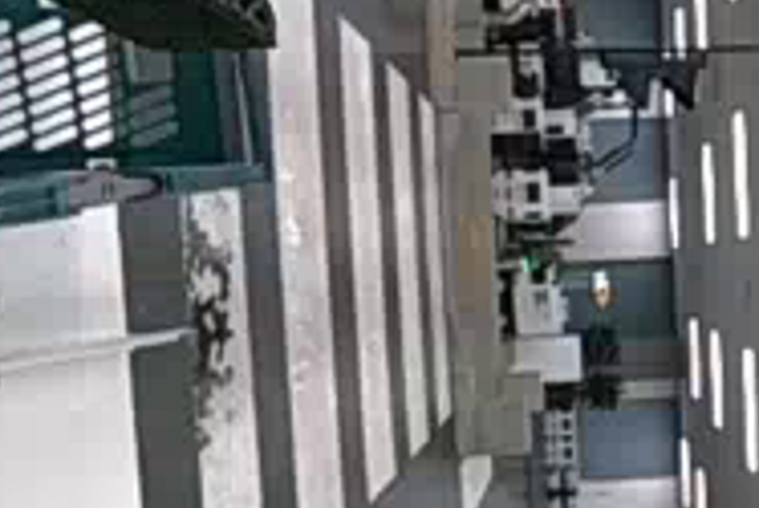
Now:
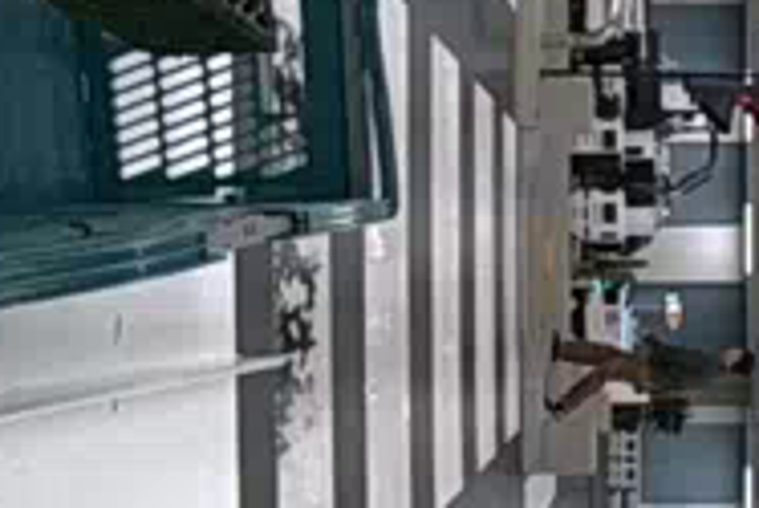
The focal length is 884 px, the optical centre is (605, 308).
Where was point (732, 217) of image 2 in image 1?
[657, 192]
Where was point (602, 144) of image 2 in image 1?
[522, 123]
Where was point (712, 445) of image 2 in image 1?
[647, 419]
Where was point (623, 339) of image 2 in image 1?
[552, 318]
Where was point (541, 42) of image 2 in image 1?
[455, 22]
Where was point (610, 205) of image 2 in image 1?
[534, 184]
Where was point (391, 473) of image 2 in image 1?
[320, 462]
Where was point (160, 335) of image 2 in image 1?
[44, 313]
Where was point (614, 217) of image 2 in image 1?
[538, 196]
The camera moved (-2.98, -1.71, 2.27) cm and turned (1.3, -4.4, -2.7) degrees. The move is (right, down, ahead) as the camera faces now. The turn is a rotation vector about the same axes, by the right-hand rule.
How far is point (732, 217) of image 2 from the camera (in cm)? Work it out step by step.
Match in image 1: (657, 192)
Lens distortion: small
Without the rotation = (657, 192) rotated by (-1.3, 4.4, 2.7) degrees = (730, 216)
Parallax in x = 730 - 732 = -2 px, too small to triangulate
Depth by eye ~ 1271.0 cm
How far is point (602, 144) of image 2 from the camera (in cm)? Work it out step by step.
Match in image 1: (522, 123)
Lens distortion: small
Without the rotation = (522, 123) rotated by (-1.3, 4.4, 2.7) degrees = (599, 142)
Parallax in x = 599 - 602 = -3 px, too small to triangulate
Depth by eye ~ 930.1 cm
